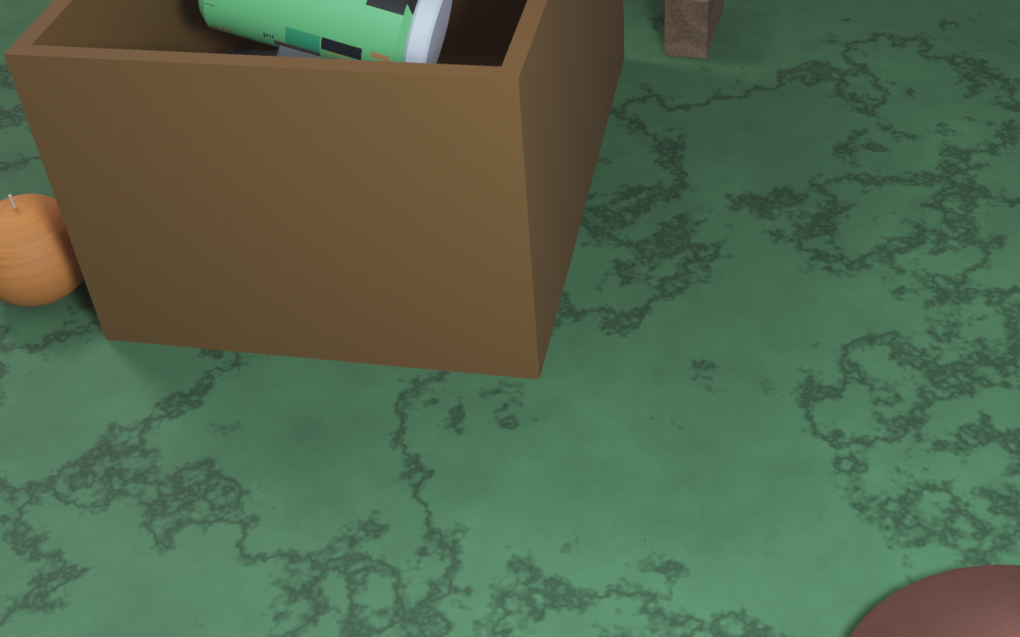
Q: Depth ordering question: point <517, 605> in front of point <441, 31> relative to the camera? (yes/no)
A: Yes
Q: How far would I have to move to get from point <419, 155> to point <517, 605> in a straight line in inches?
A: ~10.0 inches
Q: Find the distance between point <723, 127> and the camera. [inches]
A: ~41.2 inches
Q: How much further from the camera does point <241, 41> appear to be than point <279, 210> in inches?
A: ~10.3 inches
Q: point <42, 173> further from lens than point <419, 155>
(yes/no)
A: Yes
